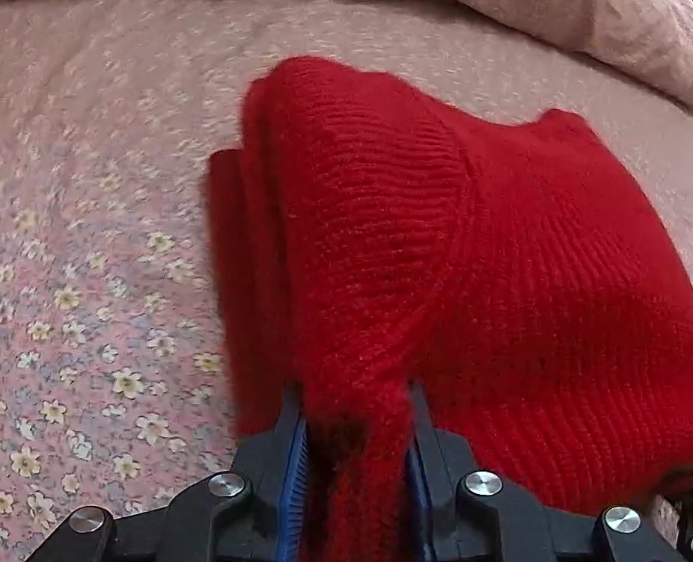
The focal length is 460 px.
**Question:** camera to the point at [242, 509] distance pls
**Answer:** approx. 7.2 centimeters

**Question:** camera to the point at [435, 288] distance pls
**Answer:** approx. 12.1 centimeters

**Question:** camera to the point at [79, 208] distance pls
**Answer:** approx. 18.9 centimeters

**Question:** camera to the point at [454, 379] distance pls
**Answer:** approx. 11.9 centimeters

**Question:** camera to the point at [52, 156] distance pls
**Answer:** approx. 19.9 centimeters

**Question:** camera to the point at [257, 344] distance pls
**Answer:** approx. 17.0 centimeters

